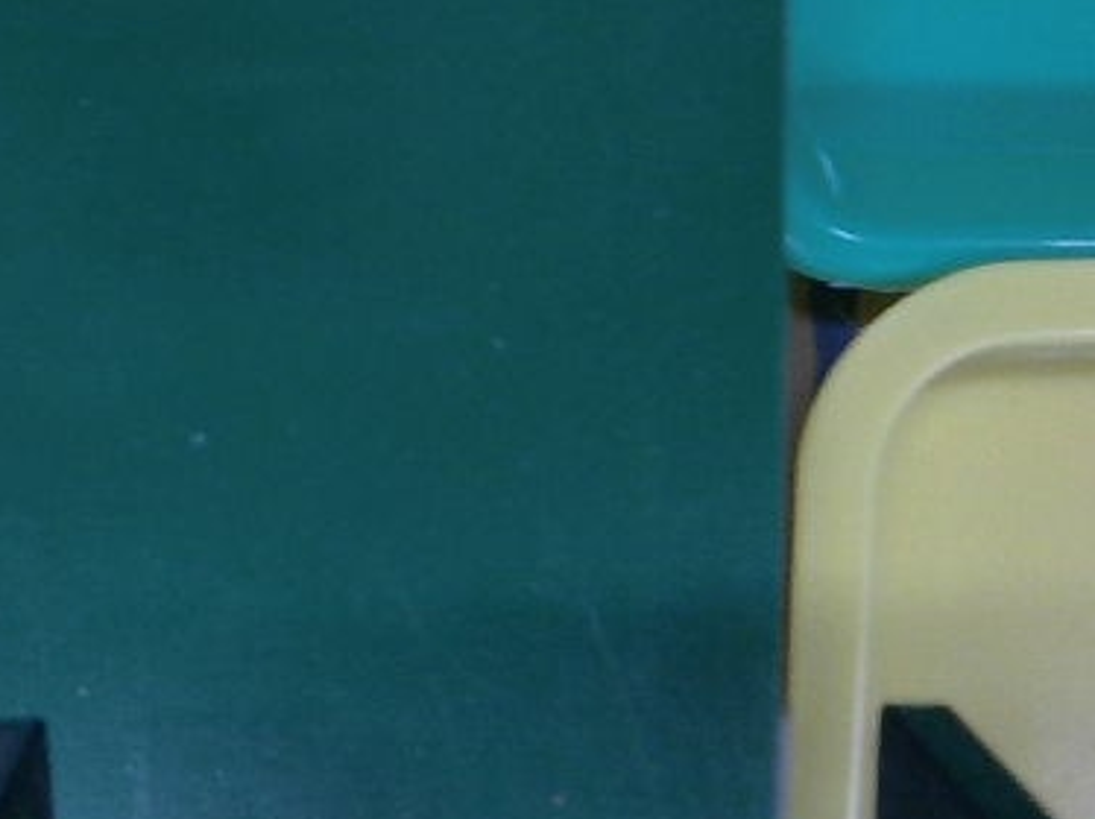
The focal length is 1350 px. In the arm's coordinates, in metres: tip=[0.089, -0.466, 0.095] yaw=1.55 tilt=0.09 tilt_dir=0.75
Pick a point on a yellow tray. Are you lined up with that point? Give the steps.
Yellow tray: at (1040, 466)
Spot straight below the gripper: (426, 638)
Offset right in the image ≈ 0.129 m
Offset up in the image ≈ -0.001 m
Image right, in the arm's axes = (cos(yaw), sin(yaw)) = (cos(1.55), sin(1.55)) = (0.021, 1.000)
Image up, in the arm's axes = (-sin(yaw), cos(yaw)) = (-1.000, 0.021)
Move = offset right * image right + offset up * image up = 0.129 * (0.021, 1.000) + (-0.001) * (-1.000, 0.021) = (0.004, 0.129) m
New position = tip + move = (0.089, -0.466) + (0.004, 0.129) = (0.093, -0.337) m
Distance to move = sqrt(0.004^2 + 0.129^2) = 0.129 m
Lined up (within 0.02 m)? 0.129 >= 0.02, so no
